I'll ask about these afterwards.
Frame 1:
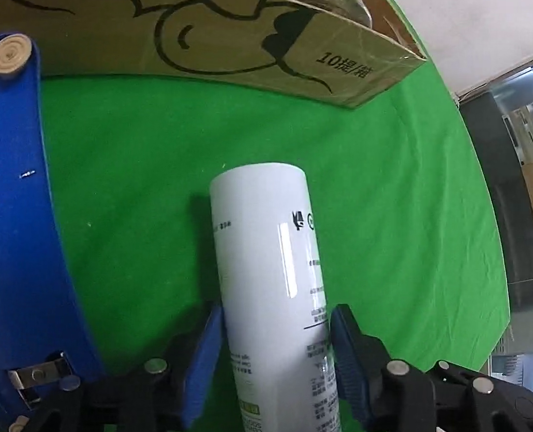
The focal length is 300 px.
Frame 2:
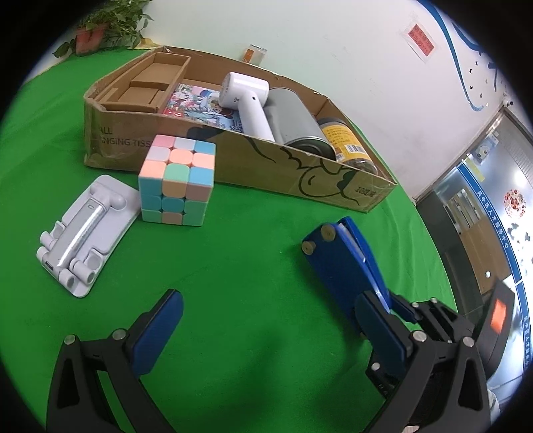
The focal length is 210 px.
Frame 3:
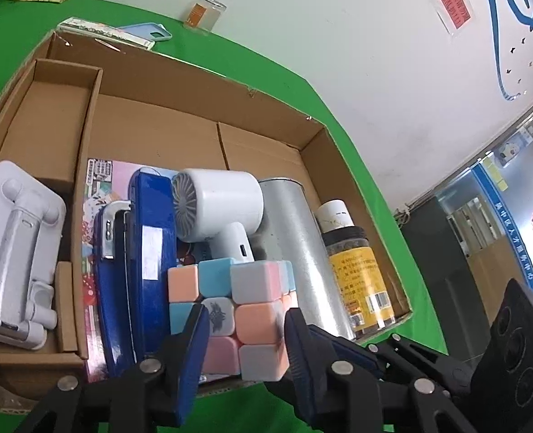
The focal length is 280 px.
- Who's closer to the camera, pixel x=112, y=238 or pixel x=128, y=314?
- Pixel x=128, y=314
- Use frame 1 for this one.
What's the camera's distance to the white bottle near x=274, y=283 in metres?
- Approximately 0.108 m
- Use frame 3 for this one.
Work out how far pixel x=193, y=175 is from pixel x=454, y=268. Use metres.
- Approximately 2.459 m
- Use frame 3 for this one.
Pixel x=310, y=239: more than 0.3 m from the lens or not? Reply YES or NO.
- NO
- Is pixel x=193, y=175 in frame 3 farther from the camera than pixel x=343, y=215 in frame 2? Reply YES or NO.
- NO
